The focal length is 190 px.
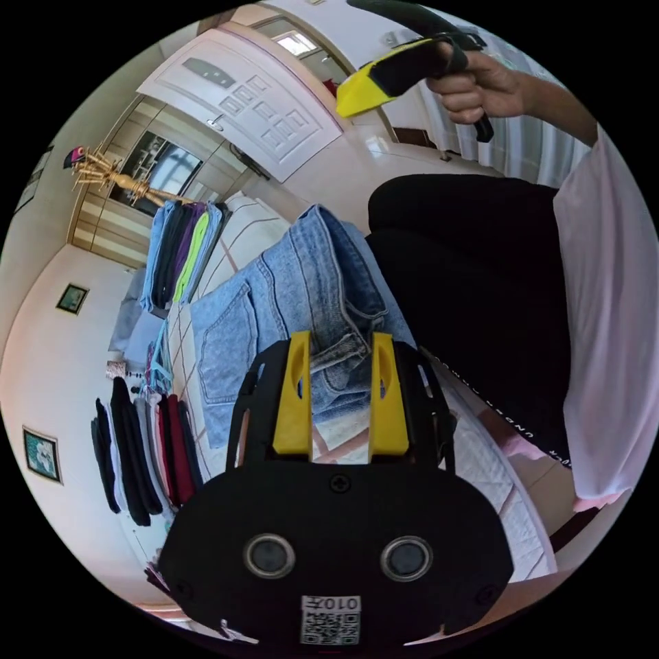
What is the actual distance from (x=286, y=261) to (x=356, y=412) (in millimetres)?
212

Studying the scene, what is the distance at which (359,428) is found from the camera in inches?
8.62

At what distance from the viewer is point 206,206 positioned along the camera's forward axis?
546 mm

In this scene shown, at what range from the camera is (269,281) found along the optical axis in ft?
0.85

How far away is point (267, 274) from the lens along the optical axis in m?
0.26

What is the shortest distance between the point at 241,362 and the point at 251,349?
0.04m

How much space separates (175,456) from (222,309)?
0.54m

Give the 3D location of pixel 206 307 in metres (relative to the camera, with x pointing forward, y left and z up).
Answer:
(0.357, 0.263, 0.060)

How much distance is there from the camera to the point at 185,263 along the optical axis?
0.57m

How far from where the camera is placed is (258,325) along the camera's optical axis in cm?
27.7

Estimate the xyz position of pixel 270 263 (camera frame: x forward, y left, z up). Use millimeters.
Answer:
(255, 86, 103)

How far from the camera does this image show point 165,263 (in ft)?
1.67

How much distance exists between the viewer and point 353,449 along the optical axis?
216 millimetres

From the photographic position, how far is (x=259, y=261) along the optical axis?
262 mm

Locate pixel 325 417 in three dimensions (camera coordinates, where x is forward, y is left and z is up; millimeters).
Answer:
(229, 6, -102)
